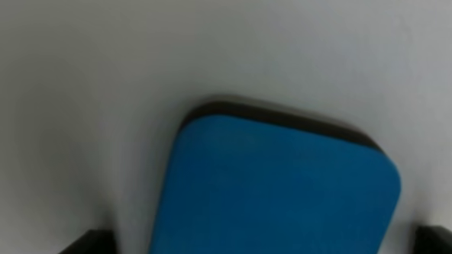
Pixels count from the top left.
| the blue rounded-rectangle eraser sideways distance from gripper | 0.003 m right |
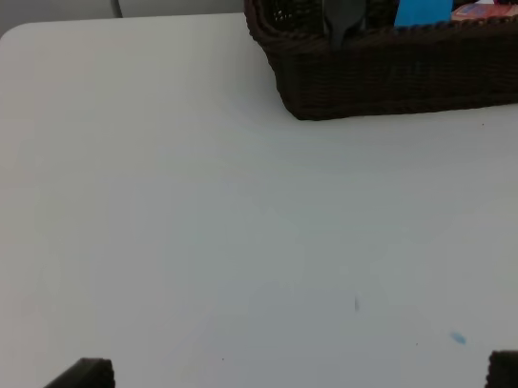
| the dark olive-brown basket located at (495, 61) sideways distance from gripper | 0.174 m right |
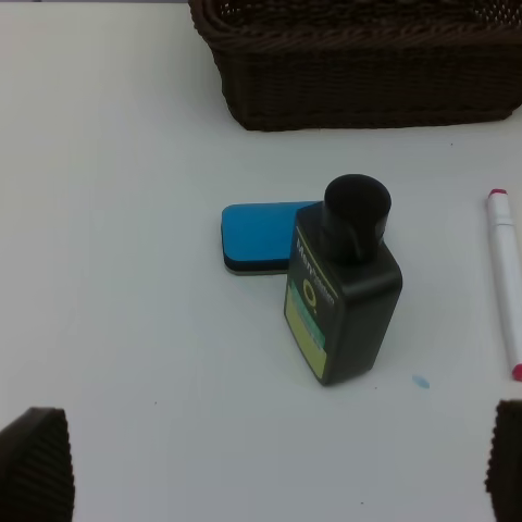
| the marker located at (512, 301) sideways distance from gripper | 0.160 m right |
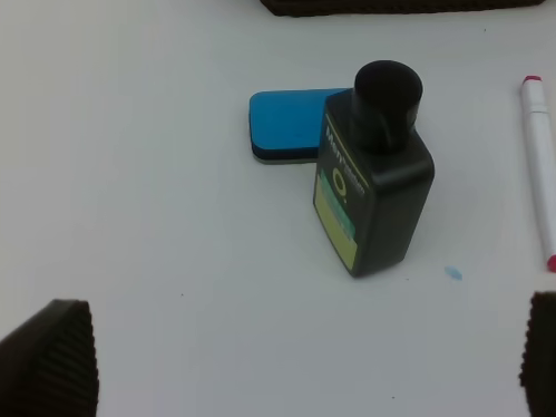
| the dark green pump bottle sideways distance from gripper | 0.038 m right |
